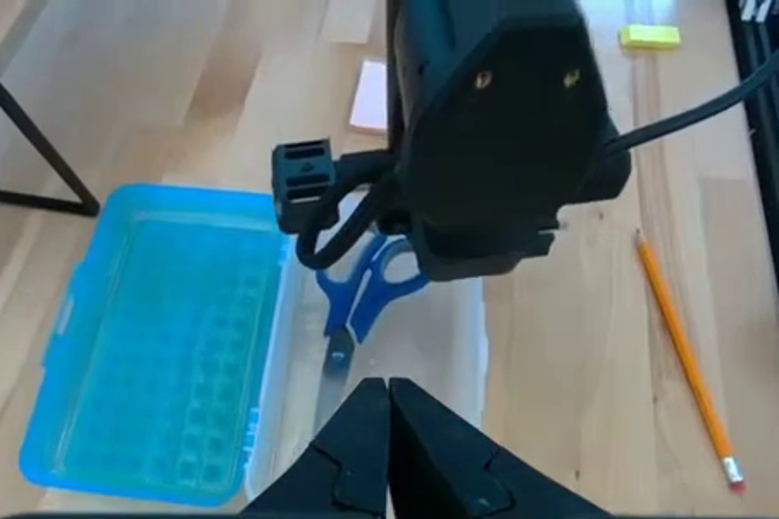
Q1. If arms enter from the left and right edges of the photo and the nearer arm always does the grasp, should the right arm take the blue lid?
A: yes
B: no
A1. B

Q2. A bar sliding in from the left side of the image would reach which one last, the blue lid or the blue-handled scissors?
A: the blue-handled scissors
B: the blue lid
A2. A

